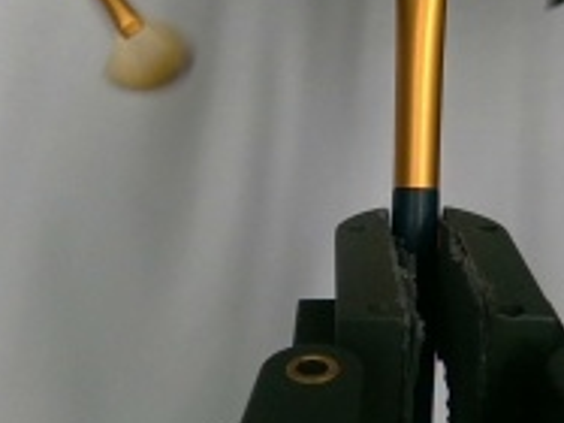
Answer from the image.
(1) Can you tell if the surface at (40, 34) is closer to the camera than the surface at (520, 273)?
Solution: no
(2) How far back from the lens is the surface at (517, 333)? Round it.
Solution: 0.07 m
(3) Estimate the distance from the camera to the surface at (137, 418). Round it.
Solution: 0.19 m
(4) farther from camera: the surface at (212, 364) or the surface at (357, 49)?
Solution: the surface at (357, 49)
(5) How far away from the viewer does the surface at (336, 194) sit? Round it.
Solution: 0.21 m
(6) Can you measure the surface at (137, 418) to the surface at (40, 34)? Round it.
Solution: 0.14 m
